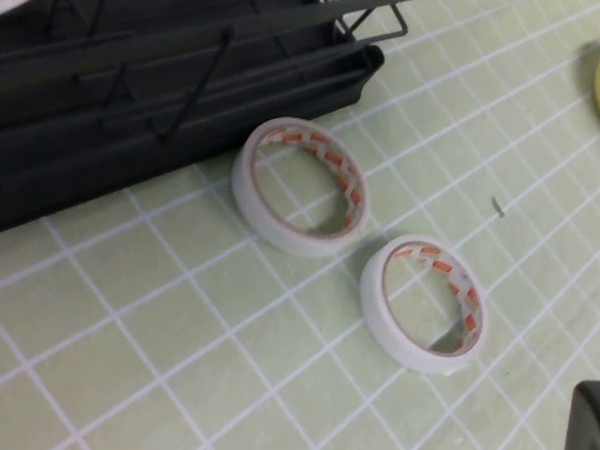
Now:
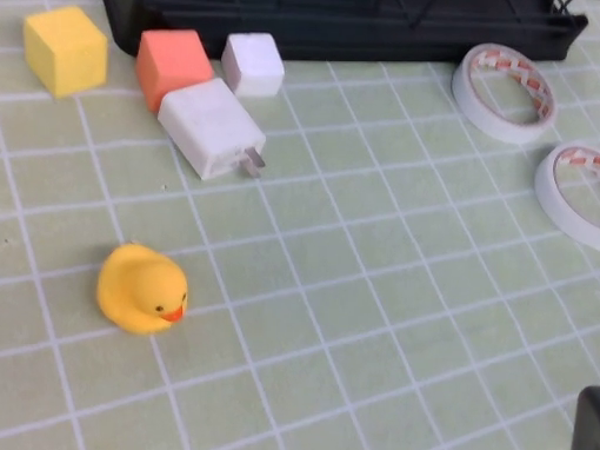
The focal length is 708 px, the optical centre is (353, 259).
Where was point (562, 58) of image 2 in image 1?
[357, 99]
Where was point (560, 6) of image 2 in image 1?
[345, 31]
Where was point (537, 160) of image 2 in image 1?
[357, 269]
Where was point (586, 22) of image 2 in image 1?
[382, 60]
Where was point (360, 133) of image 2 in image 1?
[121, 328]
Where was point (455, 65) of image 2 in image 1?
[232, 158]
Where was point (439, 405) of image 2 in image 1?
out of view
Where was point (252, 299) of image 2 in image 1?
out of view
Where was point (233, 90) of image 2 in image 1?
out of view
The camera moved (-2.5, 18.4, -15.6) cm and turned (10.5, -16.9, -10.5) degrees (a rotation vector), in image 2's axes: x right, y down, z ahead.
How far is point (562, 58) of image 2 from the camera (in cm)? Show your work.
Same point in image 1: (357, 99)
Lens distortion: small
With the camera's turn undone = (357, 99) rotated by (-10.5, 16.9, 10.5) degrees = (588, 250)
Disparity in y = 250 - 58 = 192 px
Pixels from centre = 250 - 259 = -9 px
Depth = (focal length × move down - pixels from centre × move ahead) / disparity = (708 × 18.4 - (-9) × (-15.6)) / 192 = (13027.2 - 140.4) / 192 = 12886.8 / 192 = 67.1 cm
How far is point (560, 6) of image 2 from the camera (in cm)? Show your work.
Same point in image 1: (345, 31)
Lens distortion: small
With the camera's turn undone = (345, 31) rotated by (-10.5, 16.9, 10.5) degrees = (586, 182)
Disparity in y = 182 - 6 = 176 px
Pixels from centre = 182 - 259 = -77 px
Depth = (focal length × move down - pixels from centre × move ahead) / disparity = (708 × 18.4 - (-77) × (-15.6)) / 176 = (13027.2 - 1201.2) / 176 = 11826 / 176 = 67.2 cm
